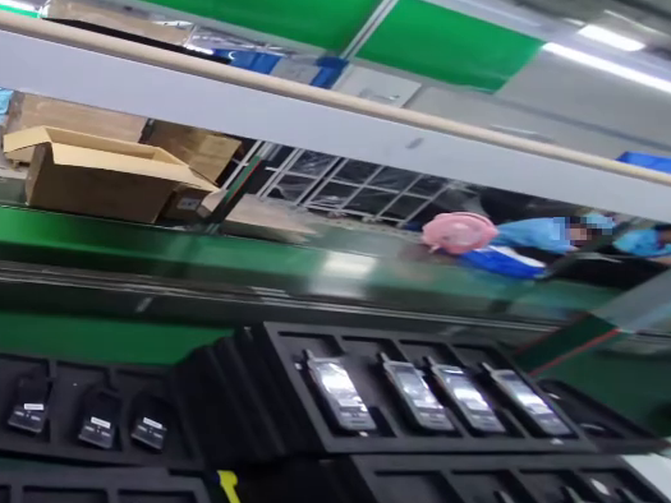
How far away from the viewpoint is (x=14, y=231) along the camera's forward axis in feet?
3.98

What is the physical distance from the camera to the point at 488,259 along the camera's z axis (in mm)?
3421

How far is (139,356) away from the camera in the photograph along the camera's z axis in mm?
807

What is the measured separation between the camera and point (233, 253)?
2015 mm

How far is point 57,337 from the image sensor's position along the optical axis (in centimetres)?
73.0

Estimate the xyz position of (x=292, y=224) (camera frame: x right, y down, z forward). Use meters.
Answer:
(-0.123, -0.141, 1.982)

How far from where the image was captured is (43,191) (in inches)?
45.81

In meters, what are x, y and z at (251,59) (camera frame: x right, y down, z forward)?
(-0.138, -0.584, 1.023)

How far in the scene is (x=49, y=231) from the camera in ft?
4.27

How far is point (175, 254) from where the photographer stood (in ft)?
5.71

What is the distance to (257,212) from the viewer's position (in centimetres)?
186.5
